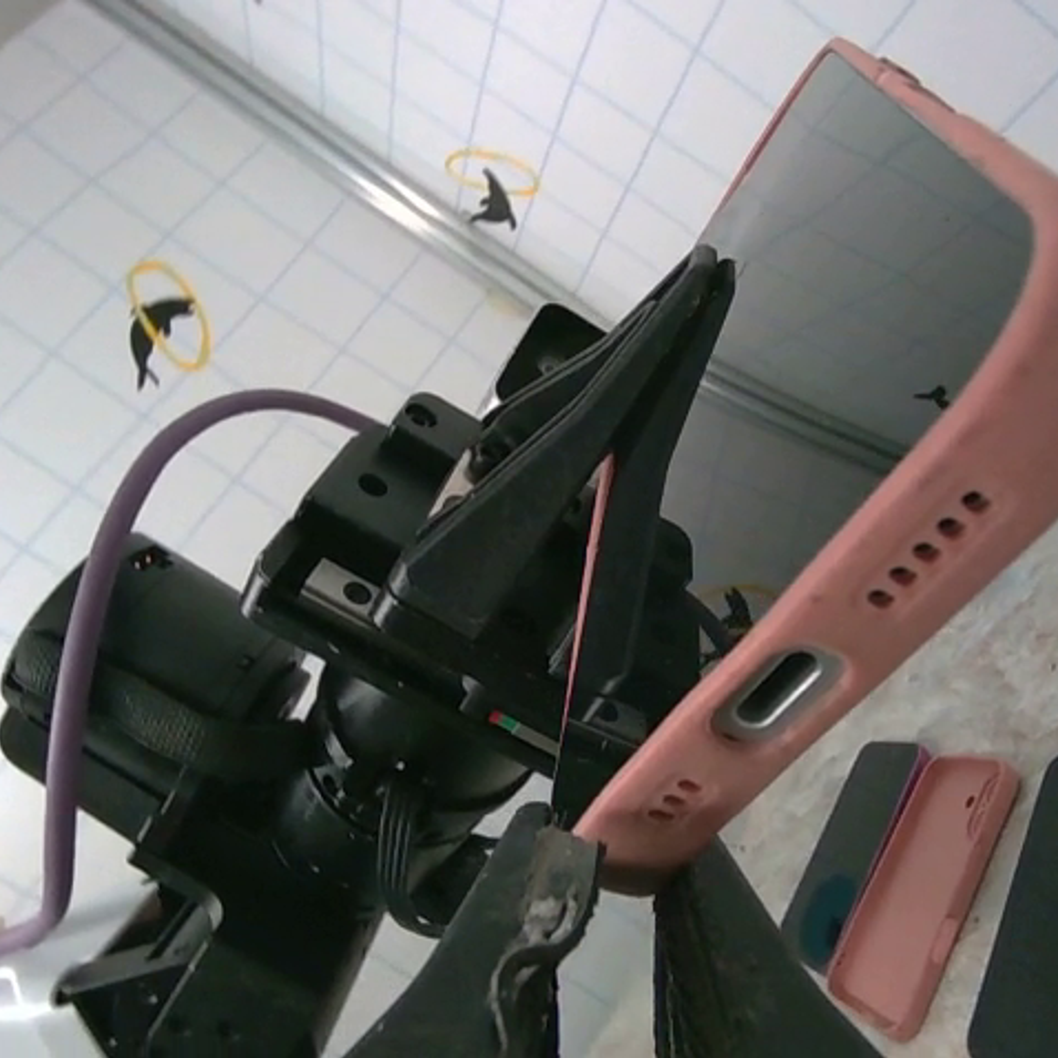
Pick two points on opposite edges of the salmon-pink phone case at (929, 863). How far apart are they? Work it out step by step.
True size: about 14.9 cm
Opposite edges: (866, 1018), (973, 758)
Apparent size = sqrt((973 - 866)^2 + (1018 - 758)^2) = 281 px
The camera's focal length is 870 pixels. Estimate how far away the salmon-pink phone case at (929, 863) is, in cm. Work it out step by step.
Distance = focal length * true size / apparent size = 870 * 14.9 / 281 = 46.1 cm
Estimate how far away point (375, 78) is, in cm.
76.4
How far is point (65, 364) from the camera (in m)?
0.765
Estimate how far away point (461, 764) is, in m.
0.193
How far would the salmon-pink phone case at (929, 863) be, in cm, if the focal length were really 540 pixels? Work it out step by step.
Distance = focal length * true size / apparent size = 540 * 14.9 / 281 = 28.6 cm
